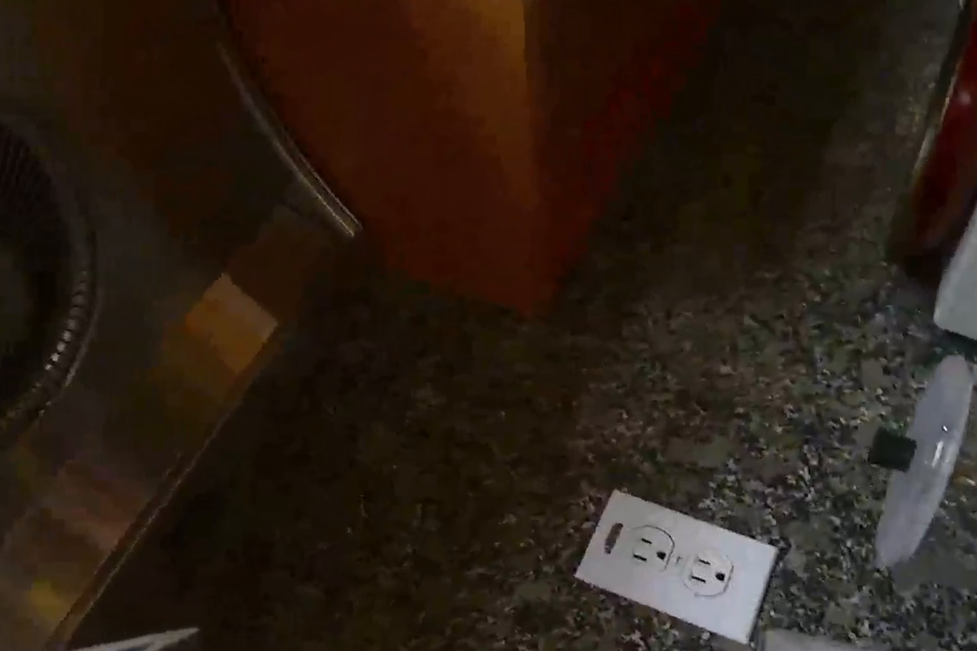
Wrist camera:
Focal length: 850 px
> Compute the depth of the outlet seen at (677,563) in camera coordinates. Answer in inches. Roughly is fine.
21 in
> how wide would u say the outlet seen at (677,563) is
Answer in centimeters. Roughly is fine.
7 cm
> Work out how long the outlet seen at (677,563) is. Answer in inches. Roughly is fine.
4 in
